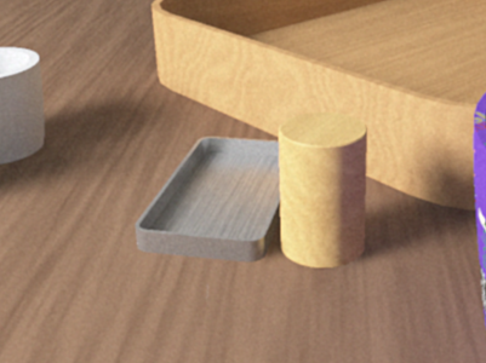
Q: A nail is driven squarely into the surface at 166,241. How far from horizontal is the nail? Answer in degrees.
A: Approx. 0°
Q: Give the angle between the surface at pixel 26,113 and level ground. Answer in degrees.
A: Approx. 85°
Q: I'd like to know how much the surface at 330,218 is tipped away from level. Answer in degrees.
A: Approx. 90°
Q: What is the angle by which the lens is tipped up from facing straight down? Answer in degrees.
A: Approx. 63°
